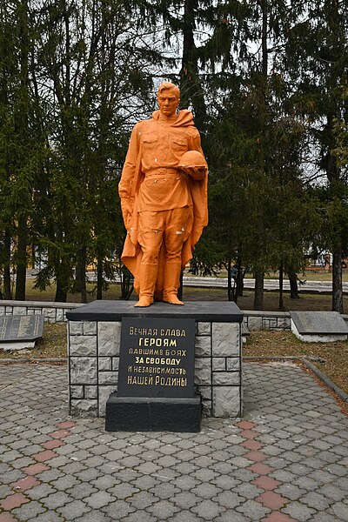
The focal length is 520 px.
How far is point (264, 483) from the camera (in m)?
3.53
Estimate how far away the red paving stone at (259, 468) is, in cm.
377.0
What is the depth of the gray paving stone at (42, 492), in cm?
339.5
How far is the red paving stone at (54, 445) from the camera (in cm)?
426.6
